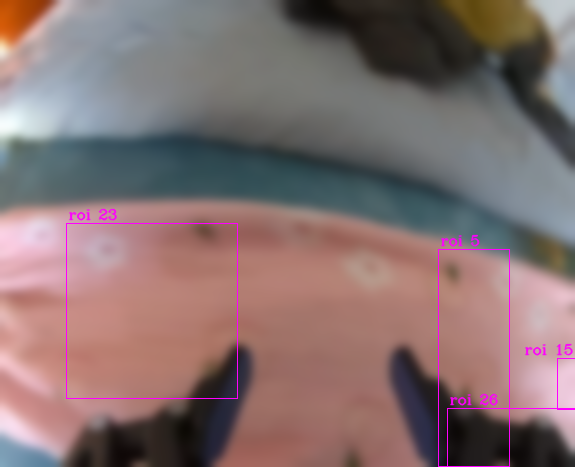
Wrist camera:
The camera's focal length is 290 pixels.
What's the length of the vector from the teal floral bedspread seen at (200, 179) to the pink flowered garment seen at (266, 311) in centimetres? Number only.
18.0
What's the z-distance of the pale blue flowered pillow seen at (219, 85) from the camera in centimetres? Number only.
32.7
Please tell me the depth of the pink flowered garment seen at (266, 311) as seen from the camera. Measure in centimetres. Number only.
23.2
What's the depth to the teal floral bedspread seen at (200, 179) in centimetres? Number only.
32.8
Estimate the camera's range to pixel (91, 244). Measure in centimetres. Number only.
22.7
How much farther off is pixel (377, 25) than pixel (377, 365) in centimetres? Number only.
9.4
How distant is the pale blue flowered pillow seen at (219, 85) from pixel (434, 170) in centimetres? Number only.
28.3
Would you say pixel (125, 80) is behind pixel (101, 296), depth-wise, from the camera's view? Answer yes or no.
yes
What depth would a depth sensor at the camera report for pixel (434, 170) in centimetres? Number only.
31.6
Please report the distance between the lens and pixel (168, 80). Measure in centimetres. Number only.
31.8
